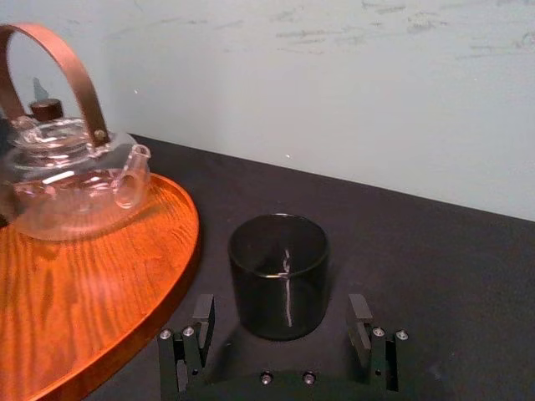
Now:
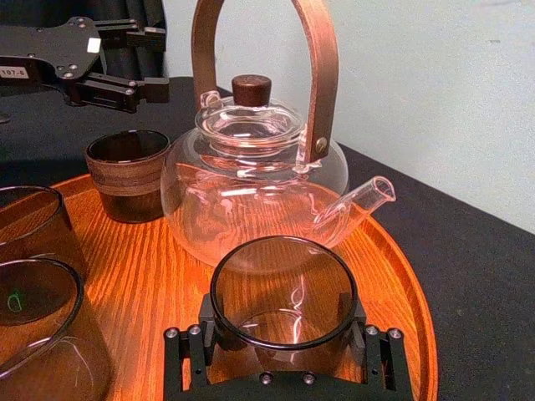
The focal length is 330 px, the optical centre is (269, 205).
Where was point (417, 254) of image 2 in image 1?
[211, 197]
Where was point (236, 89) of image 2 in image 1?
[35, 111]
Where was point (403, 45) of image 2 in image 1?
[178, 60]
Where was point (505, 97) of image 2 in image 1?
[243, 85]
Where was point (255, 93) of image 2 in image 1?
[50, 111]
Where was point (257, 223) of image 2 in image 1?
[75, 197]
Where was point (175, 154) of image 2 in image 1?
[1, 168]
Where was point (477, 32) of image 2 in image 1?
[214, 47]
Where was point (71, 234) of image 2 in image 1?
out of view
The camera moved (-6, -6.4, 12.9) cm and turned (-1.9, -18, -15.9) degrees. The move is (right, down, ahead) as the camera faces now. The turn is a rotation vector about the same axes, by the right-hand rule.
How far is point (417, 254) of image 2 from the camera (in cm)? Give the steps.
In image 1: (211, 197)
Lens distortion: small
Without the rotation = (211, 197) rotated by (1.9, 18, 15.9) degrees = (320, 185)
Disparity in x = 320 - 417 = -97 px
Pixels from centre = 320 - 269 = 51 px
Depth = (focal length · move right - pixels from centre · move ahead) / disparity = (330 · (-6) - 51 · 12.9) / (-97) = (-1980 - 657.9) / (-97) = -2637.9 / (-97) = 27.2 cm
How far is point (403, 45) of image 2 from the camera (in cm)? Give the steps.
In image 1: (178, 60)
Lens distortion: small
Without the rotation = (178, 60) rotated by (1.9, 18, 15.9) degrees = (326, 44)
Disparity in x = 326 - 403 = -77 px
Pixels from centre = 326 - 269 = 57 px
Depth = (focal length · move right - pixels from centre · move ahead) / disparity = (330 · (-6) - 57 · 12.9) / (-77) = (-1980 - 735.3) / (-77) = -2715.3 / (-77) = 35.3 cm
